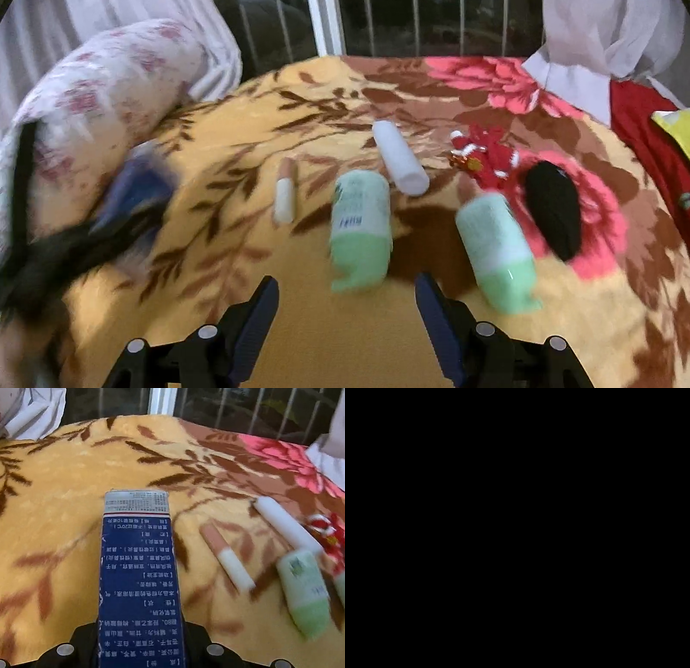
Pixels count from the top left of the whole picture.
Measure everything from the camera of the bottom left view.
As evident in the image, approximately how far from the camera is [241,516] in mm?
297

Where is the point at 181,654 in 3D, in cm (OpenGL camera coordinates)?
(0.4, -4.2, -6.8)

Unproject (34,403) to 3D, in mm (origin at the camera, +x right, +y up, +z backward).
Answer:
(-274, 275, -360)

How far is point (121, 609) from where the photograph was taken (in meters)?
0.073

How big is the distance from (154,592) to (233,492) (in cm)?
29.2

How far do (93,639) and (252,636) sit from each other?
156mm

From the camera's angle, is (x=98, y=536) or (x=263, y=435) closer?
(x=98, y=536)

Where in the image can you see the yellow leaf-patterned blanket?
[11,572]

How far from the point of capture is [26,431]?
1.163 ft

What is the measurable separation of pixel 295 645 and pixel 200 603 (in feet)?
0.366

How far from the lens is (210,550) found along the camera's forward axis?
236 millimetres

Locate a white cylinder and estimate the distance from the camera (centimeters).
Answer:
(287, 526), 26.6 centimeters

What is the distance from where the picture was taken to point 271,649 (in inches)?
6.78

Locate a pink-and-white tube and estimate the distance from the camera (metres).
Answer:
(227,558), 0.218 metres

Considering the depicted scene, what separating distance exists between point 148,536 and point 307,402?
0.772 m

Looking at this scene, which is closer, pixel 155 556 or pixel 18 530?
pixel 155 556

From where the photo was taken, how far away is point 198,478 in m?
0.344

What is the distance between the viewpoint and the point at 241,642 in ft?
0.566

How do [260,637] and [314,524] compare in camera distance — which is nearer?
[260,637]

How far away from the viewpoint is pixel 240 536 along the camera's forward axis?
0.263 m
